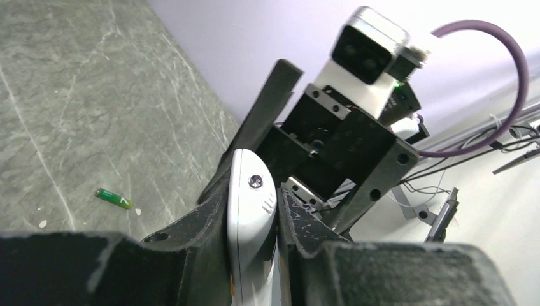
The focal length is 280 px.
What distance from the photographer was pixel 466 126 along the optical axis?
28.02 inches

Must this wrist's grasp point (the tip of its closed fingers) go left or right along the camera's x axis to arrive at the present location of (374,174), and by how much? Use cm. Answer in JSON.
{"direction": "right", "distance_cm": 8.1}

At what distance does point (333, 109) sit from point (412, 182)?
70.5 cm

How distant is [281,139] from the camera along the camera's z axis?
0.229 metres

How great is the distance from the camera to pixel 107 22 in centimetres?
48.8

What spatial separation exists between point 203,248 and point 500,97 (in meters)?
0.862

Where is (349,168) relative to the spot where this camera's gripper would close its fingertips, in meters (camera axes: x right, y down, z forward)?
(0.071, -0.006, 0.071)

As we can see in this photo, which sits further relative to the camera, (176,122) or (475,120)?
(475,120)

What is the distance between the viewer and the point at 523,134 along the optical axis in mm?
631

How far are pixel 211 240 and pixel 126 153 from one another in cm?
36.2

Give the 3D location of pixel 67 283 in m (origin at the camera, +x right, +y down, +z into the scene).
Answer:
(-0.023, 0.015, 0.031)

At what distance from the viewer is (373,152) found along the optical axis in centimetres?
21.1

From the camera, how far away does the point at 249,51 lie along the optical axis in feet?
2.248

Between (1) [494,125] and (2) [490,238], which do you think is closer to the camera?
(1) [494,125]

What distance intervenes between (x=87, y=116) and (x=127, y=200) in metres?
0.128

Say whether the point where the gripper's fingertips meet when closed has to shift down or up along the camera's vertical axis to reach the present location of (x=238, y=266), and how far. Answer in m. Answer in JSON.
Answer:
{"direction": "down", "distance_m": 0.024}

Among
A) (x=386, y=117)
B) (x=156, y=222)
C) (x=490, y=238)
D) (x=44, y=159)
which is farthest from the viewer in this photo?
(x=490, y=238)

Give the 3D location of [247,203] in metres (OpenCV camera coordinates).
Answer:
(-0.008, 0.018, 0.102)

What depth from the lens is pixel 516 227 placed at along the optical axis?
3.287 ft

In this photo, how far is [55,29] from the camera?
0.386 meters

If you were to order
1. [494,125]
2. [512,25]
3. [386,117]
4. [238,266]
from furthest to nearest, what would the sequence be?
1. [494,125]
2. [512,25]
3. [386,117]
4. [238,266]

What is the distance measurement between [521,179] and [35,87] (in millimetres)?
1286

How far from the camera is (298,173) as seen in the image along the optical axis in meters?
0.246

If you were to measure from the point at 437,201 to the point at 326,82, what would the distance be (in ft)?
2.443

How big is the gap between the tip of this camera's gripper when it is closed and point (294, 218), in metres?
0.057

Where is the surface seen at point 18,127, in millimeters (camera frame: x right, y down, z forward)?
(-265, -28, 287)

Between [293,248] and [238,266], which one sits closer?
[293,248]
